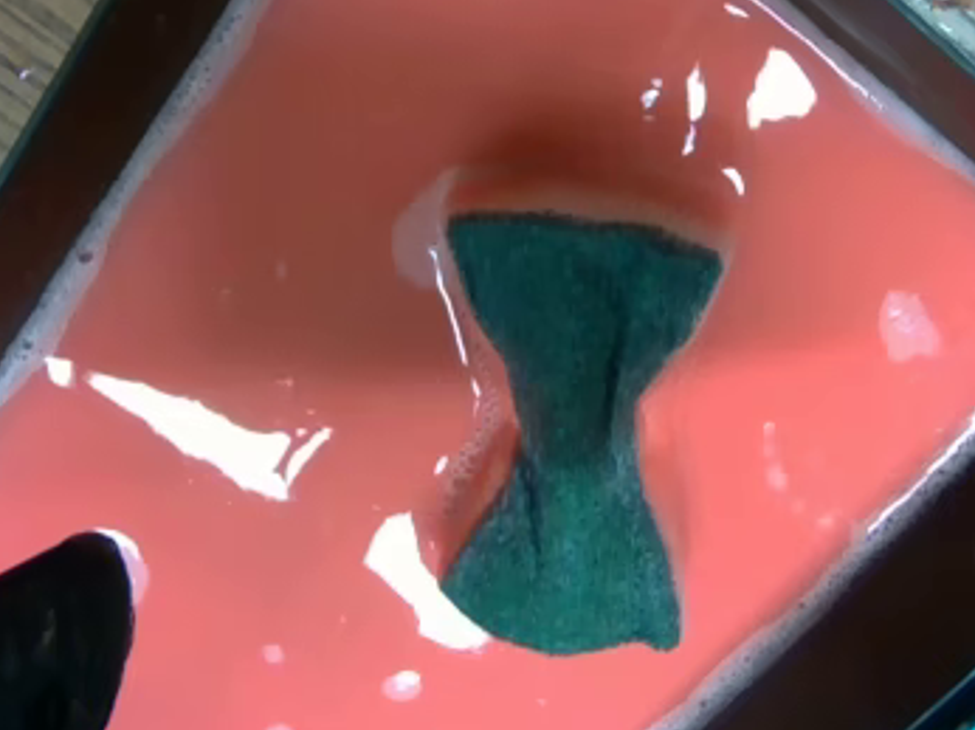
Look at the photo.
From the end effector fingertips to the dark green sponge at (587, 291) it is 3 inches.
